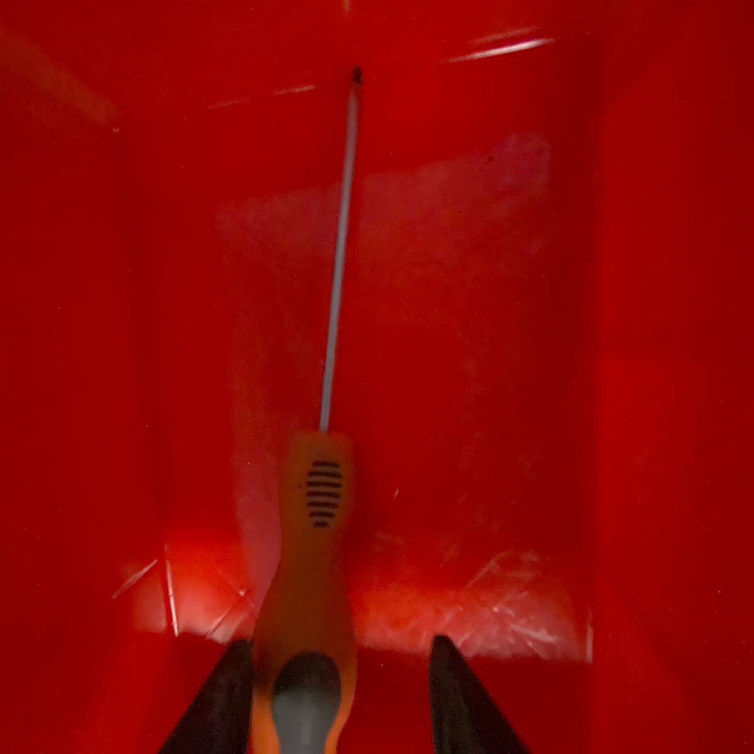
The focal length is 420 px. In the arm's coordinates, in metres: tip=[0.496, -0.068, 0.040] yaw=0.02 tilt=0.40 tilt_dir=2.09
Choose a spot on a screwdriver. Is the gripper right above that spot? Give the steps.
Screwdriver: at (304, 637)
Spot straight below the gripper: (335, 648)
Error right in the picture ≈ -0.006 m
Error up in the picture ≈ 0.007 m
Picture right, in the arm's axes = (cos(yaw), sin(yaw)) = (cos(0.02), sin(0.02)) = (1.000, 0.020)
Picture up, in the arm's axes = (-sin(yaw), cos(yaw)) = (-0.020, 1.000)
Move = error right × picture right + error up × picture up = -0.006 × (1.000, 0.020) + 0.007 × (-0.020, 1.000) = (-0.006, 0.007) m
Goal = tip + move = (0.496, -0.068) + (-0.006, 0.007) = (0.490, -0.061) m
Length of the move = √((-0.006)² + 0.007²) = 0.009 m
Lined up (within 0.02 m)? 0.009 < 0.02, so yes
